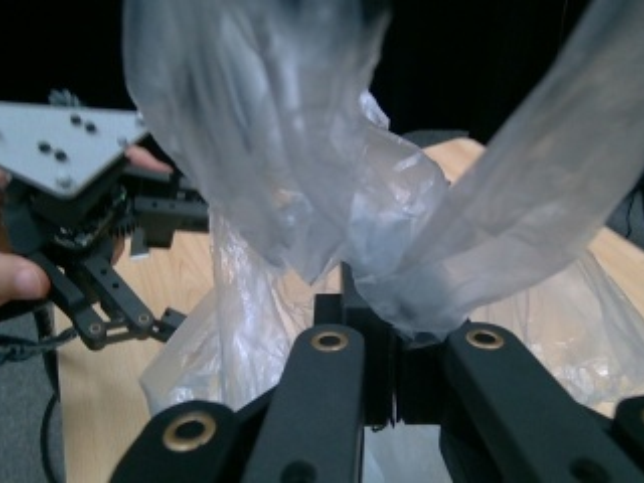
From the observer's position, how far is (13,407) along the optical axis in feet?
3.525

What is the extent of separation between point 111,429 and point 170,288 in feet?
0.492

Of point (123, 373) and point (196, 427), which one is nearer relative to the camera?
point (196, 427)

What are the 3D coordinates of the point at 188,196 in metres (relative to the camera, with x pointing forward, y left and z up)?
(0.279, 0.084, 0.028)

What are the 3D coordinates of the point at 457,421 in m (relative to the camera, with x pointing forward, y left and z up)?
(0.072, -0.023, -0.030)

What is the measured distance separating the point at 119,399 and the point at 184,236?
8.11 inches

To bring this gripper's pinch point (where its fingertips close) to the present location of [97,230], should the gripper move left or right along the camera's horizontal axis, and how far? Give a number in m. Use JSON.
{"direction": "left", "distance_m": 0.132}

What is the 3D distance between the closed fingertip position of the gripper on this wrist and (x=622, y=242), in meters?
0.507

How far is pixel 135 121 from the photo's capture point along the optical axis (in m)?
0.218

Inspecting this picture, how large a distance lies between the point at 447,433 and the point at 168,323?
7.54 inches

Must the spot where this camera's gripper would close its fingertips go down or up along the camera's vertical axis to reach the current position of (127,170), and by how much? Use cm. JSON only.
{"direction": "up", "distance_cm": 5.0}

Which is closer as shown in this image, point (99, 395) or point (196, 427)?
point (196, 427)

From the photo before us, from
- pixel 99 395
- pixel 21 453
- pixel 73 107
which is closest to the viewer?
pixel 73 107

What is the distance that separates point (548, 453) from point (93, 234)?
0.237 m

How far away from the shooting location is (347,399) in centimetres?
5.9

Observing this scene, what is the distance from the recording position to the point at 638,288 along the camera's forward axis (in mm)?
438

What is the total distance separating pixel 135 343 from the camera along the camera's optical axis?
0.417 metres

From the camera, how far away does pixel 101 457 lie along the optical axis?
1.112ft

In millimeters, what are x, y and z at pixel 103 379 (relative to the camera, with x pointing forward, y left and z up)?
(390, 191, -121)

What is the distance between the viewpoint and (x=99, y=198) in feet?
0.764

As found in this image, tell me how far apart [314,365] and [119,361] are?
1.287 ft

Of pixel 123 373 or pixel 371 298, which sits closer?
pixel 371 298

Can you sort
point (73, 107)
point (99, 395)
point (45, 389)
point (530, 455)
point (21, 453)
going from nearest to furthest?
point (530, 455) → point (73, 107) → point (99, 395) → point (21, 453) → point (45, 389)

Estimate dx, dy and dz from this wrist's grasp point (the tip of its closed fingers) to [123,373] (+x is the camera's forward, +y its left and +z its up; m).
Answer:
(0.281, 0.189, -0.108)

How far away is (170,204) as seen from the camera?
0.268 meters

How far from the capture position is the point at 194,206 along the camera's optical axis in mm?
275

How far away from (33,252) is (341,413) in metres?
0.223
